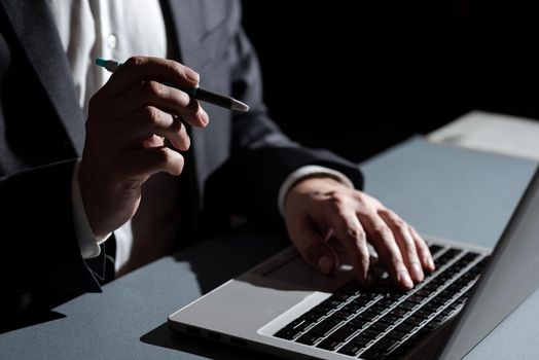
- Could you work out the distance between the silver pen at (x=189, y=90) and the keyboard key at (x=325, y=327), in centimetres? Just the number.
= 21.5
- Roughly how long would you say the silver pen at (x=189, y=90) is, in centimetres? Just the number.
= 12.7
